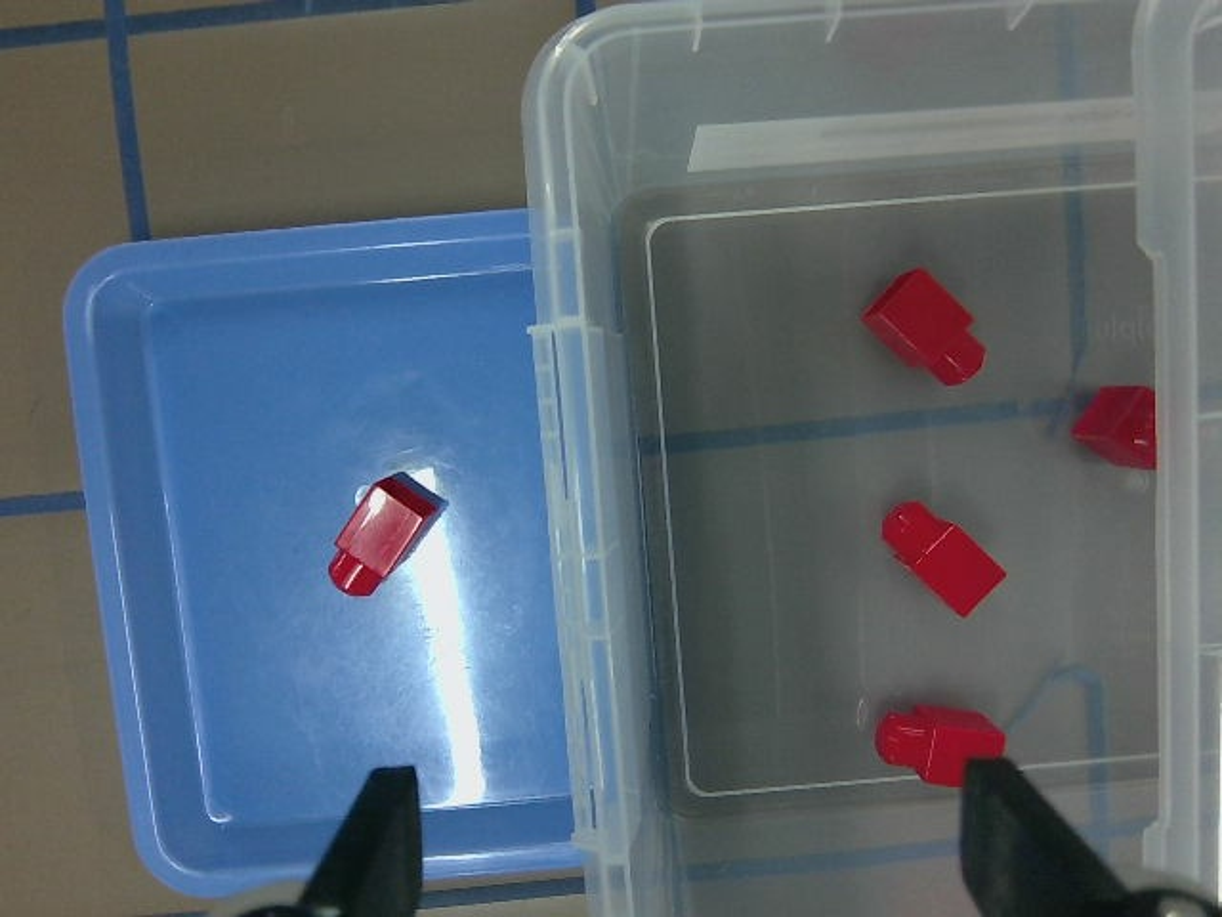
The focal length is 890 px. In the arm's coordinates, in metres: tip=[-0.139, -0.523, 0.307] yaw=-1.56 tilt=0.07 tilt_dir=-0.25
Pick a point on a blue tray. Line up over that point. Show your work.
Blue tray: pixel (260, 373)
Where the gripper would land: (635, 550)
Error right in the image ≈ -0.192 m
Error up in the image ≈ 0.094 m
Image right, in the arm's axes = (cos(yaw), sin(yaw)) = (cos(-1.56), sin(-1.56)) = (0.011, -1.000)
Image up, in the arm's axes = (-sin(yaw), cos(yaw)) = (1.000, 0.011)
Move = error right × image right + error up × image up = -0.192 × (0.011, -1.000) + 0.094 × (1.000, 0.011) = (0.092, 0.193) m
Goal = tip + move = (-0.139, -0.523) + (0.092, 0.193) = (-0.047, -0.330) m
Length of the move = √(0.092² + 0.193²) = 0.214 m
Lined up to begin with (within 0.02 m)? 0.214 ≥ 0.02, so no
